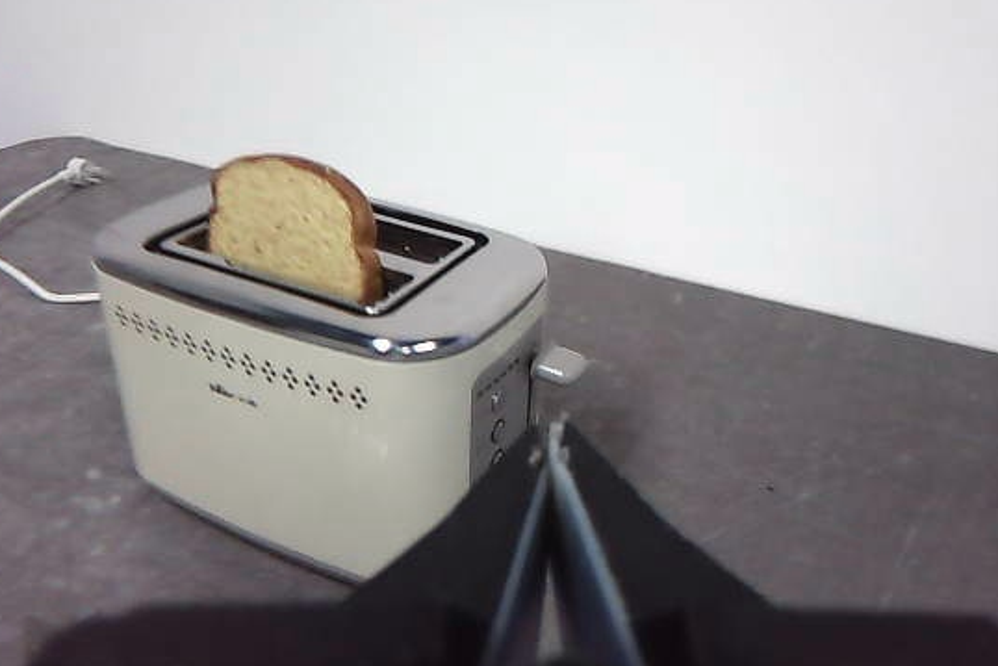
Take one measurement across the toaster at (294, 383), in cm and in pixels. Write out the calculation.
Physical size ≈ 23.9 cm
Endpoints: (115, 365), (532, 407)
Size in pixels = √((532 - 115)² + (407 - 365)²) = 419 px
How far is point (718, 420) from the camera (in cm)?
64.8
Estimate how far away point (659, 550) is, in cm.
9.0
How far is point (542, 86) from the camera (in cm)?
82.6
